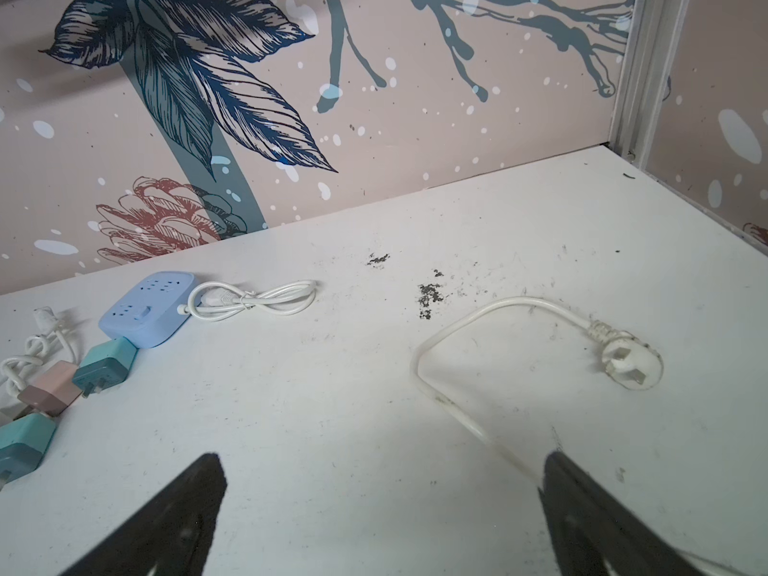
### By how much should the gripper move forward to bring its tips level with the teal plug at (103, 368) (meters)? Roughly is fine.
0.20 meters

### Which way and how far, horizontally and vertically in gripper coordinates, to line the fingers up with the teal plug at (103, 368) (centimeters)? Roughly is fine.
28 centimeters to the left, 14 centimeters down

